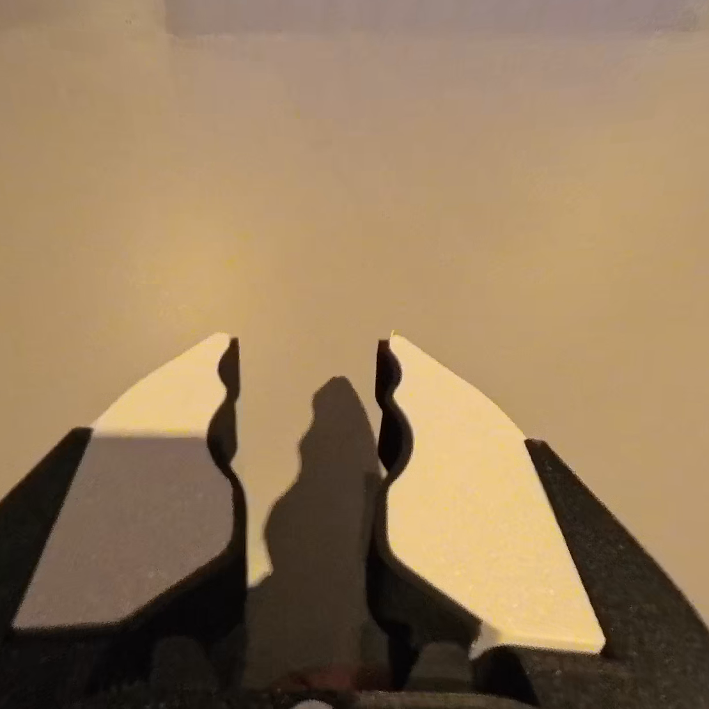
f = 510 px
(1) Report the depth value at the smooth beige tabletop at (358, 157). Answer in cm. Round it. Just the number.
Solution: 24
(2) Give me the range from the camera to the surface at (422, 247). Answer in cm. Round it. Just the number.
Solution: 22
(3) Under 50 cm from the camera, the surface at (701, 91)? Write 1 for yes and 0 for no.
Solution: 1
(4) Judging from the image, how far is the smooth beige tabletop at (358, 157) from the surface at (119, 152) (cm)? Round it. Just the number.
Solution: 10
